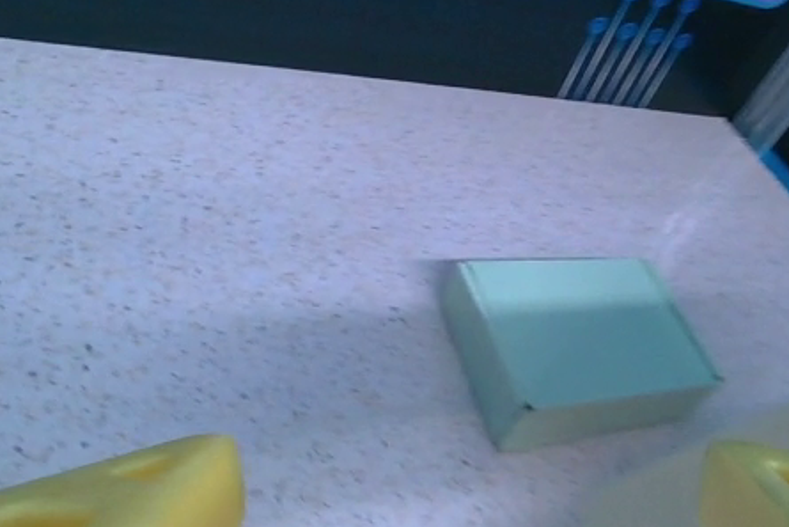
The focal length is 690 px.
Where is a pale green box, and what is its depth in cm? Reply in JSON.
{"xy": [577, 350], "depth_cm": 40.3}
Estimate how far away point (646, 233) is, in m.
0.591
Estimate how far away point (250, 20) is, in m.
0.537
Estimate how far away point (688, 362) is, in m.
0.430
